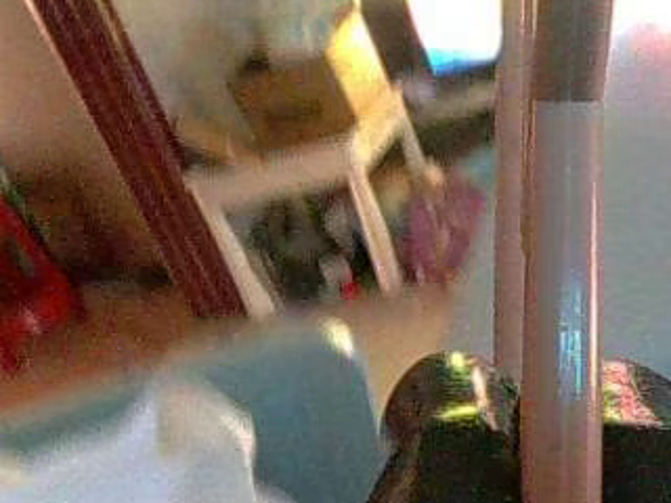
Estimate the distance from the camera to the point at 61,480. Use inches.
~14.1 inches
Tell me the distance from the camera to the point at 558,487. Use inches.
~2.5 inches
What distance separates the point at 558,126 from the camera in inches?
~2.8 inches
